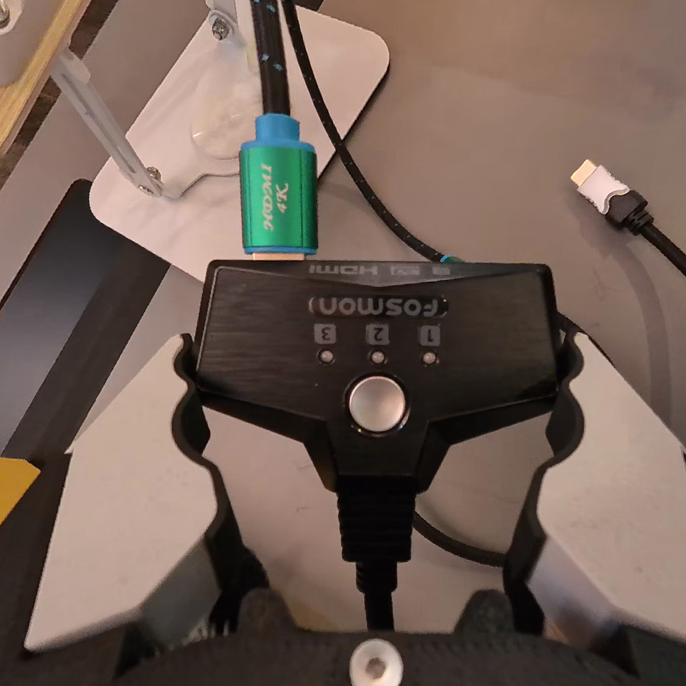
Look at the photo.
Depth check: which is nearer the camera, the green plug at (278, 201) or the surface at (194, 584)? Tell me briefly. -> The surface at (194, 584).
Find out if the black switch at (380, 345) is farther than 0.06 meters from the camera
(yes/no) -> Yes.
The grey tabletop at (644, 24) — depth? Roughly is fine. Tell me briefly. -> It's 0.29 meters away.
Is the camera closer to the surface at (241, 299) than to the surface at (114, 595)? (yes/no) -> No.
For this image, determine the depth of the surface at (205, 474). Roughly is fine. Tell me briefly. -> Maybe 0.08 meters.
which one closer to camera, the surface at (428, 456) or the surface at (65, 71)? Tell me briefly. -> Going with the surface at (428, 456).
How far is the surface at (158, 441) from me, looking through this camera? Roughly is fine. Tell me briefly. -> 0.09 meters from the camera.
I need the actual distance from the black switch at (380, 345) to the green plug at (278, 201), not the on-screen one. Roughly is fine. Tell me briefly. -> They're about 0.04 meters apart.
